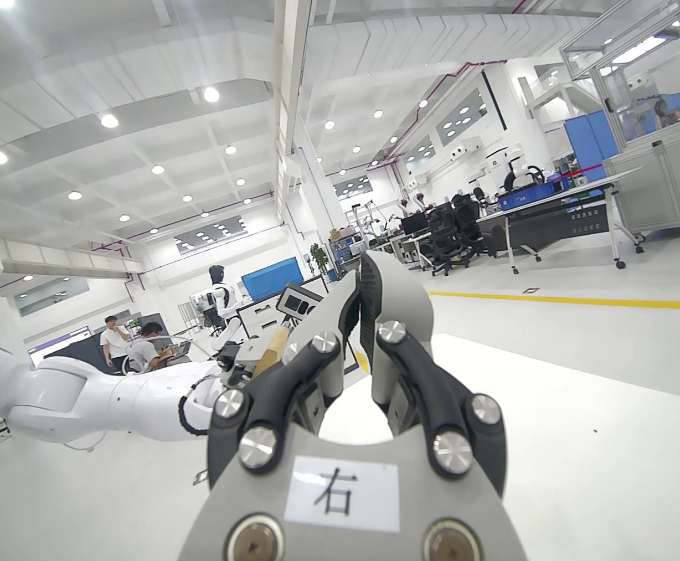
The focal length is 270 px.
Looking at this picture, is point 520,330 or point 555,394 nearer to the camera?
point 555,394

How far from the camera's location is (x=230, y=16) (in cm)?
235.2

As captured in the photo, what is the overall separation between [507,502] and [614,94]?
3084mm

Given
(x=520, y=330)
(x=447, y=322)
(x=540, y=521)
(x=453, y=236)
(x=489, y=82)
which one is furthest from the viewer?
(x=489, y=82)

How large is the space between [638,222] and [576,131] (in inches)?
140.62

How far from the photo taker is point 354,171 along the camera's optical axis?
5.81 metres

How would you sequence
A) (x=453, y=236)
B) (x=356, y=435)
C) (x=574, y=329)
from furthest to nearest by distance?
(x=453, y=236), (x=574, y=329), (x=356, y=435)

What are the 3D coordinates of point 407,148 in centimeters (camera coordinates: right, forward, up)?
(162.1, 594.3, 310.5)

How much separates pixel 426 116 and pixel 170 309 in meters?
7.13

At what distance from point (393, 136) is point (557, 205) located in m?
4.52

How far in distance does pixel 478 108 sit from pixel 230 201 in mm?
5725

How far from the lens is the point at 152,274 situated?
578.4 cm

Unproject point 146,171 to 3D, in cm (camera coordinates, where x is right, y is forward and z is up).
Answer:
(-320.1, 419.4, 180.3)

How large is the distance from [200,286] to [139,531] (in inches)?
203.37

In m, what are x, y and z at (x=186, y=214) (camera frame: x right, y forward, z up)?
(-3.396, 5.783, 1.484)

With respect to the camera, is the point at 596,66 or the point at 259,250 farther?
the point at 259,250

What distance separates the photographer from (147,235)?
5.76 metres

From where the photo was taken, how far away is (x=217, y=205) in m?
5.93

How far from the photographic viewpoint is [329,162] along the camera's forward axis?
5930mm

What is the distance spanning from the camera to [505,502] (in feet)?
0.83

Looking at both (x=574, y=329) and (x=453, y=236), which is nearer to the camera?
(x=574, y=329)

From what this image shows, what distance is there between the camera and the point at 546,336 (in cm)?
158.6

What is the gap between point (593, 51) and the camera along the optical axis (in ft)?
6.43
